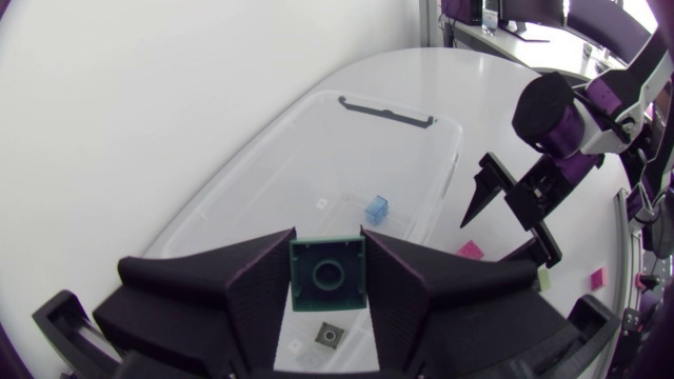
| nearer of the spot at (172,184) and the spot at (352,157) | the spot at (352,157) |
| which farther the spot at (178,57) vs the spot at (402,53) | the spot at (402,53) |
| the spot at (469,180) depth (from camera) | 0.36m |
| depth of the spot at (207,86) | 0.43m |
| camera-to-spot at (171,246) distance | 0.18m |
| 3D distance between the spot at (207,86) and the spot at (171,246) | 0.36m |
